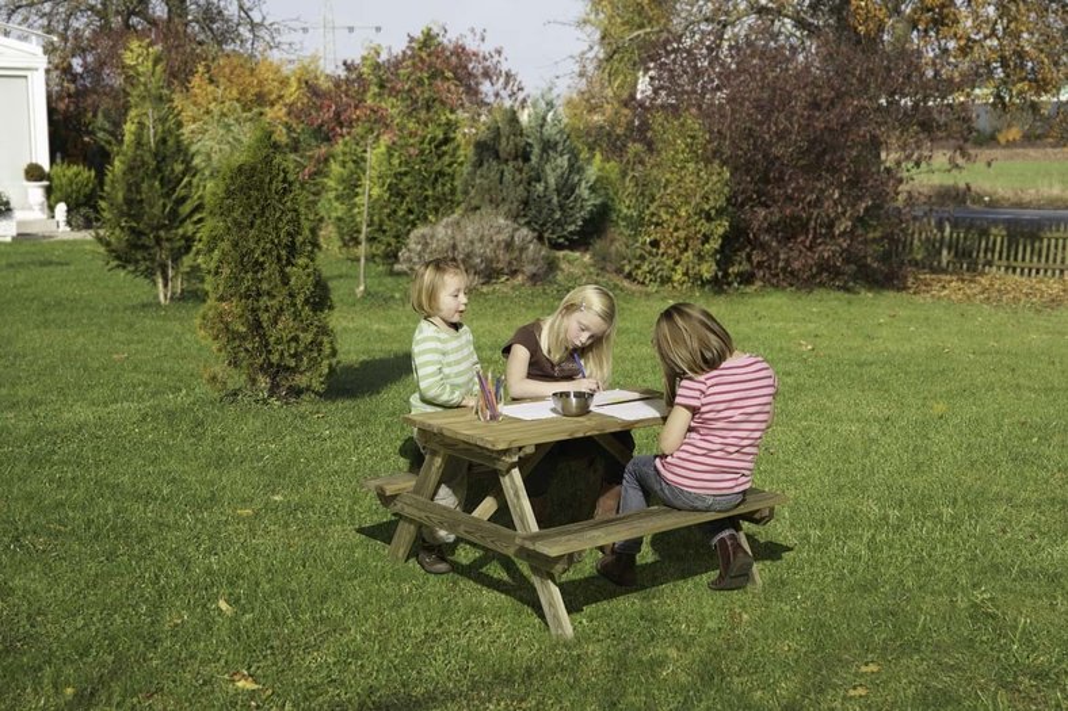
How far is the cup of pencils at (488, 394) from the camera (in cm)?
502.7
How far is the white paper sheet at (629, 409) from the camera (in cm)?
545.7
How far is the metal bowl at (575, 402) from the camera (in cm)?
511.3
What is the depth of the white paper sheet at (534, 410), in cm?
530.9
